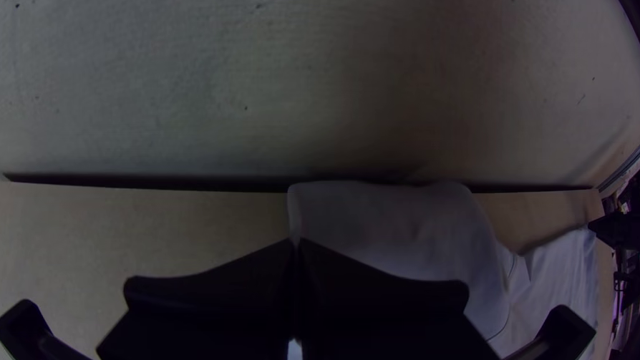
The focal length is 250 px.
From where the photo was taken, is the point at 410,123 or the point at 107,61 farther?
the point at 410,123

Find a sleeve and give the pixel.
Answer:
[391, 218]

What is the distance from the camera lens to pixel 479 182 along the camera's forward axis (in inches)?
8.32

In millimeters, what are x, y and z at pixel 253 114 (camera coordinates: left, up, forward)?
(32, 32, 115)

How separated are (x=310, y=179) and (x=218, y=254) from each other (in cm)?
8.2

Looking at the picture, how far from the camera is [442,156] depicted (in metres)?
0.166

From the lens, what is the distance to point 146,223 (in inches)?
4.82

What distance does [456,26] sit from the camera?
78 millimetres

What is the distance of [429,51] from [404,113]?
0.132ft

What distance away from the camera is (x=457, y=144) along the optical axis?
0.154 metres

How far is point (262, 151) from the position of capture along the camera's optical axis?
0.143 metres

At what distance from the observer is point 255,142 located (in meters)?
0.135

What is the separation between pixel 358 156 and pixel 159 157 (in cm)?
12.8

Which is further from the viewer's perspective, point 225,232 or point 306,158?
point 306,158

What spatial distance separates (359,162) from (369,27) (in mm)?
95

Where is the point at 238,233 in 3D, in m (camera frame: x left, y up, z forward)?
(0.046, -0.031, 0.135)

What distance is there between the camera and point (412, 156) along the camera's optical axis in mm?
163

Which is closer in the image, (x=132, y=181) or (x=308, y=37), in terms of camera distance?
(x=308, y=37)
